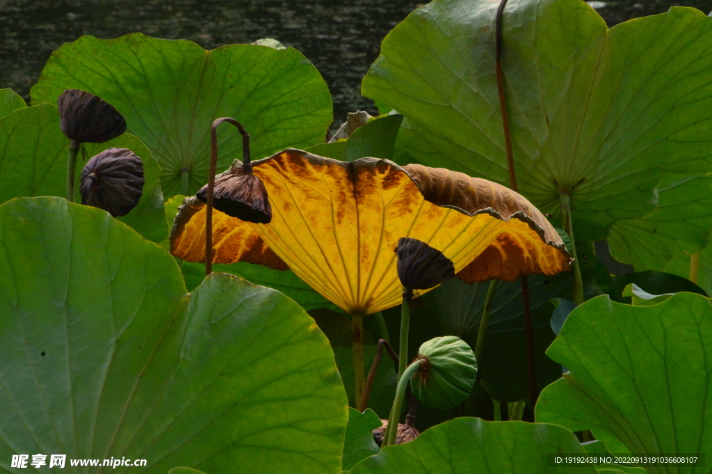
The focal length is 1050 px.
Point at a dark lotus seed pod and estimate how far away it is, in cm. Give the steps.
Position in the image: (240, 198)
Opposite edges: (203, 186), (271, 209)
Apparent span = √((271 - 203)² + (209 - 186)²) = 72 px
Real span ≈ 8.4 cm
Distance = focal length × real span / apparent span = 1050 × 8.4 / 72 = 122.5 cm
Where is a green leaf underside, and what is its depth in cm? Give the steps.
Position in the image: (195, 97)
Opposite edges: (41, 76), (329, 118)
Apparent span = √((329 - 41)² + (118 - 76)²) = 291 px
Real span ≈ 50.2 cm
Distance = focal length × real span / apparent span = 1050 × 50.2 / 291 = 181.1 cm
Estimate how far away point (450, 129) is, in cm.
162.9
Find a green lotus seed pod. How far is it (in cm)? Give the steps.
Position in the image: (444, 372)
Opposite edges: (434, 407), (455, 337)
Apparent span = √((455 - 434)² + (407 - 337)²) = 73 px
Real span ≈ 8.8 cm
Distance = focal length × real span / apparent span = 1050 × 8.8 / 73 = 126.6 cm
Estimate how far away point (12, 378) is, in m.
1.158
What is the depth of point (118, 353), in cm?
116.8
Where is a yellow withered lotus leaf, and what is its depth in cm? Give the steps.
Position in the image: (359, 226)
Opposite edges: (174, 226), (553, 229)
Apparent span = √((553 - 174)² + (229 - 226)²) = 379 px
Real span ≈ 49.4 cm
Distance = focal length × real span / apparent span = 1050 × 49.4 / 379 = 136.9 cm
